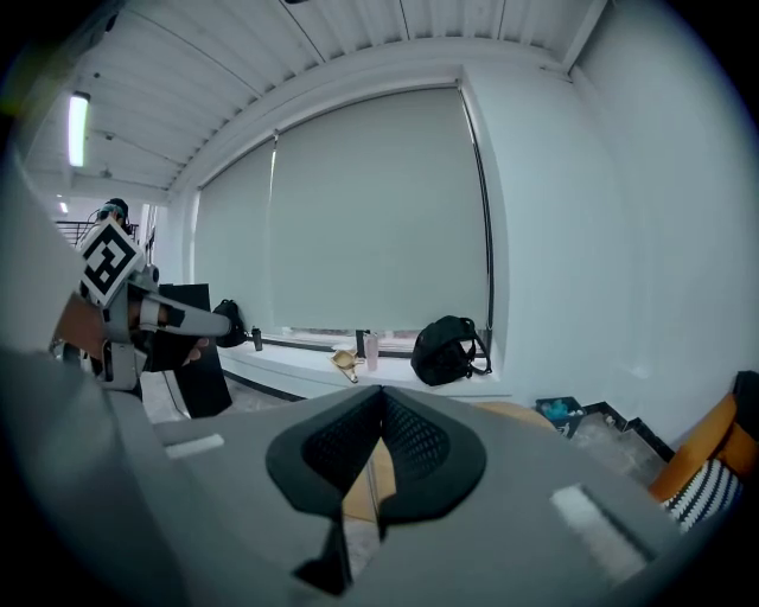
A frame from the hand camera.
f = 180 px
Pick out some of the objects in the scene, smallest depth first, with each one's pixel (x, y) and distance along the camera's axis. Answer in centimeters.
1. black backpack: [438, 357]; 89.5 cm
2. pink water bottle: [370, 339]; 109.3 cm
3. white window blind: [377, 223]; 114.3 cm
4. white window blind: [231, 232]; 152.7 cm
5. black backpack: [228, 308]; 154.6 cm

